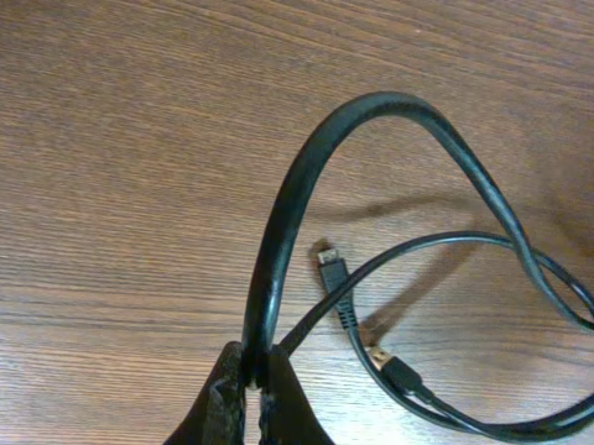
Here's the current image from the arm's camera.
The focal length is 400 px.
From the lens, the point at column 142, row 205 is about 200mm away.
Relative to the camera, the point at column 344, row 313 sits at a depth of 233mm.
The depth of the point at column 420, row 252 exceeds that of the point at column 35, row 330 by 52mm.
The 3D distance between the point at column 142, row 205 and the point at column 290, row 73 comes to 103mm.
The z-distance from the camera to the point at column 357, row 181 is 229mm.
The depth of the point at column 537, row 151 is 257mm.
